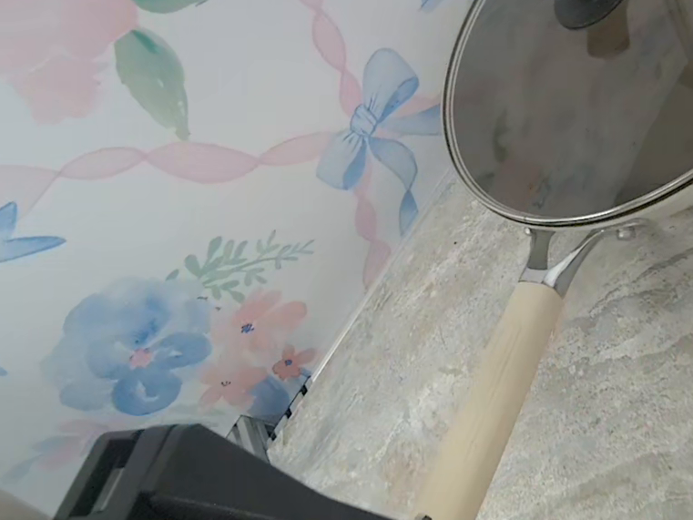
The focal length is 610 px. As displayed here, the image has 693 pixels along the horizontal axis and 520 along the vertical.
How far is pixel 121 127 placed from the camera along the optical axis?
1.868ft

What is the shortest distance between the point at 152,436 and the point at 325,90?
0.476 meters

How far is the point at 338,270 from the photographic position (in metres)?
0.703

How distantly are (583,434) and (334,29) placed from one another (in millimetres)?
403

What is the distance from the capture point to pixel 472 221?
56.3cm

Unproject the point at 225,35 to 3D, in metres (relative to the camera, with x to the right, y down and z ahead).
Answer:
(-0.097, -0.180, 0.560)

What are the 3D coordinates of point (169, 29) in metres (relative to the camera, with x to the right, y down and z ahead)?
(-0.136, -0.177, 0.546)

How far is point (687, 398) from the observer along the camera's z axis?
13.66 inches

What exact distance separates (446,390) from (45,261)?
0.354 metres

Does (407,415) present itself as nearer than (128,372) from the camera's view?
Yes

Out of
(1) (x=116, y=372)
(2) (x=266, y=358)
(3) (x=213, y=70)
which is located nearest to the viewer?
(3) (x=213, y=70)

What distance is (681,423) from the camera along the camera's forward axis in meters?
0.345

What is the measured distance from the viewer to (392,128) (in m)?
0.649

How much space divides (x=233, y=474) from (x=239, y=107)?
1.520 feet

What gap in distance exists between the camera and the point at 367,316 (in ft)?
2.102

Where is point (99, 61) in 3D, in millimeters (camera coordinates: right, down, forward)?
(-185, -148, 541)

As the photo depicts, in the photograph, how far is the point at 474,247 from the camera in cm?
54.8

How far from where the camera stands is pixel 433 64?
633 millimetres

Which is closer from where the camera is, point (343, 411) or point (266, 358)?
point (343, 411)

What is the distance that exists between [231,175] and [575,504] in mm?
411

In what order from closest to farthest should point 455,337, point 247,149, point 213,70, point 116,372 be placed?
point 455,337 → point 213,70 → point 247,149 → point 116,372

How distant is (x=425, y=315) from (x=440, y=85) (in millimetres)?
237

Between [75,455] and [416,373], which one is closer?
[416,373]
